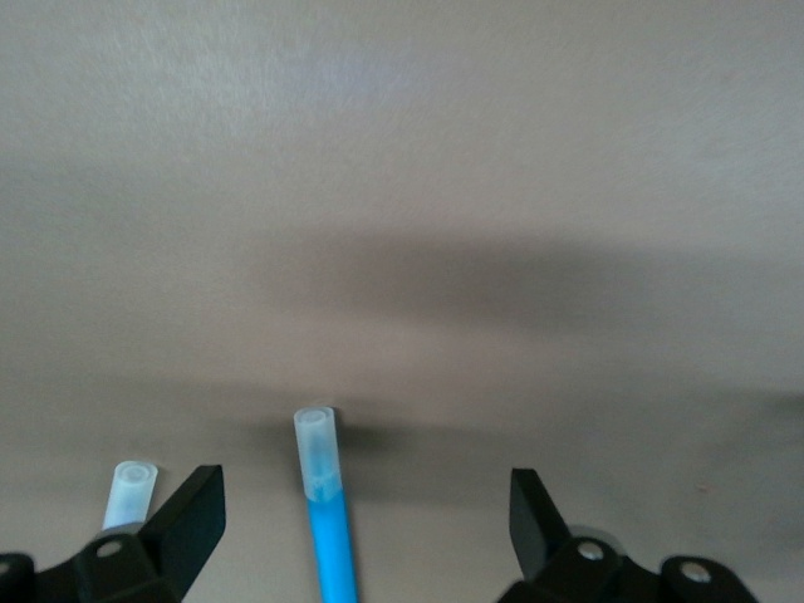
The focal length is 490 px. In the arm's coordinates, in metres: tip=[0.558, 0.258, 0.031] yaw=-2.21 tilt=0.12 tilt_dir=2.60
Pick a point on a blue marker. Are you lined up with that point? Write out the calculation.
Blue marker: at (314, 421)
Where the gripper would land: (376, 430)
Gap right in the picture ≈ -0.024 m
Gap up in the picture ≈ 0.007 m
Picture right, in the arm's axes = (cos(yaw), sin(yaw)) = (cos(-2.21), sin(-2.21)) = (-0.597, -0.803)
Picture up, in the arm's axes = (-sin(yaw), cos(yaw)) = (0.803, -0.597)
Move = gap right × picture right + gap up × picture up = -0.024 × (-0.597, -0.803) + 0.007 × (0.803, -0.597) = (0.020, 0.015) m
New position = tip + move = (0.558, 0.258) + (0.020, 0.015) = (0.578, 0.273) m
Distance to move = √(0.020² + 0.015²) = 0.025 m
Lined up (within 0.02 m)? 0.025 ≥ 0.02, so no
